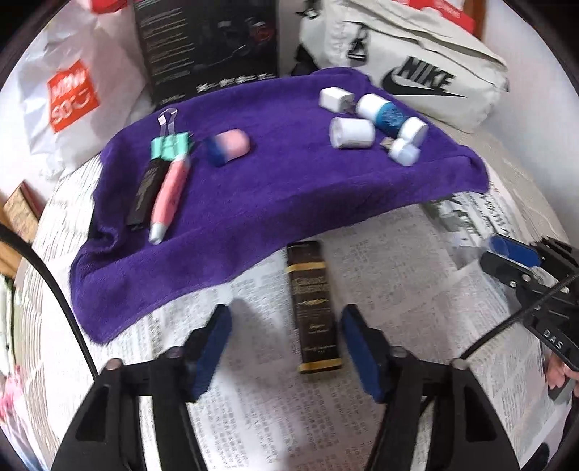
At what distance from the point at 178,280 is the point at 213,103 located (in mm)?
211

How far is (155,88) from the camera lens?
0.757ft

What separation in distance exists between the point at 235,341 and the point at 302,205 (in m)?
0.083

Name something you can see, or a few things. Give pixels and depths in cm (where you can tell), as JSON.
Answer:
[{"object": "white roll", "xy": [351, 132], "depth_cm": 16.7}, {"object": "black tube", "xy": [144, 192], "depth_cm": 15.3}, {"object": "purple towel", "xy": [289, 188]}, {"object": "teal binder clip", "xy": [169, 145], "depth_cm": 17.7}, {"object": "blue-and-white jar", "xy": [389, 116], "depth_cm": 18.0}, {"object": "pink pen", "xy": [168, 196], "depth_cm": 14.4}]

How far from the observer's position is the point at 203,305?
0.126 metres

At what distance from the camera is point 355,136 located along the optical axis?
0.169 metres

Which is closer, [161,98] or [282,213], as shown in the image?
[282,213]

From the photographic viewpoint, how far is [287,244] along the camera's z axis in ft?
0.438

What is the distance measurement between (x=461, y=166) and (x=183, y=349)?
0.791 feet

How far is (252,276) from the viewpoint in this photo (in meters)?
0.135

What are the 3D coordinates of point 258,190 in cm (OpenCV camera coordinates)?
(-2.1, -4.7, 16.3)

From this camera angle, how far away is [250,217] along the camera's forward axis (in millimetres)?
110

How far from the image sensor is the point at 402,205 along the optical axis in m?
0.157

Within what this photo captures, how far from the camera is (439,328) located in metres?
0.112

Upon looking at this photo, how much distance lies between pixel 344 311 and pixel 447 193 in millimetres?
161

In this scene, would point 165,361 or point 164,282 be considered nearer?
point 165,361

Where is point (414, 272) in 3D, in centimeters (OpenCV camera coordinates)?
(8.7, 1.4, 13.3)

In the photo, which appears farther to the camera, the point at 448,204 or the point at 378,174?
the point at 448,204
